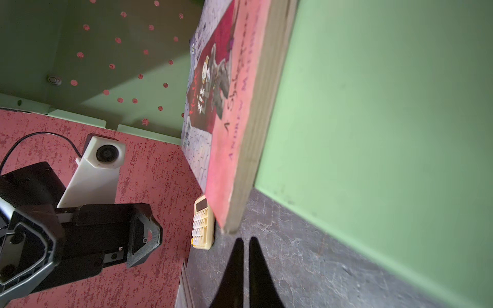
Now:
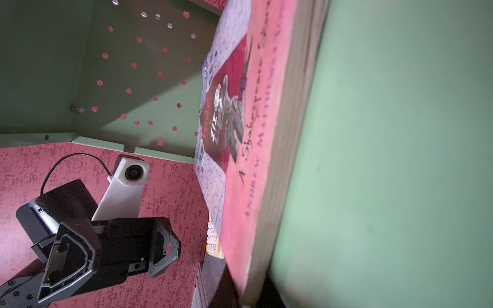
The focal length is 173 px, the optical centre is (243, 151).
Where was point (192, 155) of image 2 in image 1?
[179, 136]
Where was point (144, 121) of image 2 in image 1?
[128, 99]
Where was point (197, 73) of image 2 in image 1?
[184, 54]
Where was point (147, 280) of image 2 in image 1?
[127, 279]
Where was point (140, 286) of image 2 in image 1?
[119, 286]
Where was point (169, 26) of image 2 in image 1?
[156, 4]
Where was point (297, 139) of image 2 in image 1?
[283, 55]
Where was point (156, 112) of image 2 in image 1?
[141, 90]
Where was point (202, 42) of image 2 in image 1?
[189, 23]
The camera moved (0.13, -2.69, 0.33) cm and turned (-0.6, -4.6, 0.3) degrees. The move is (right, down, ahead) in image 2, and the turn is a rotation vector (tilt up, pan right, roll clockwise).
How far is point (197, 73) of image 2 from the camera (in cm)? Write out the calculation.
In image 1: (184, 54)
Lens distortion: small, but non-square pixels can throw off triangulation
Estimated depth ~ 24.3 cm
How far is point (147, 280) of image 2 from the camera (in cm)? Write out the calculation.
In image 1: (127, 279)
Lens distortion: small, but non-square pixels can throw off triangulation
Estimated depth ~ 56.4 cm
